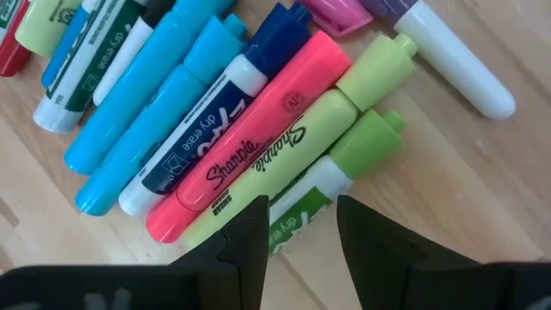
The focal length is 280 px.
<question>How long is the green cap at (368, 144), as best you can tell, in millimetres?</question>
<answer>About 29 mm.</answer>
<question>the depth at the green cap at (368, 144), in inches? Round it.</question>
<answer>About 4 in.</answer>
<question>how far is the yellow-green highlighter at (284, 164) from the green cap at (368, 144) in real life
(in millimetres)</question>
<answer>About 32 mm.</answer>
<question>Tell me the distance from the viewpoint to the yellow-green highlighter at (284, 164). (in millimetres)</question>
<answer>About 110 mm.</answer>
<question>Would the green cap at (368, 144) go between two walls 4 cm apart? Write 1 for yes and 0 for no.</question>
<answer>1</answer>
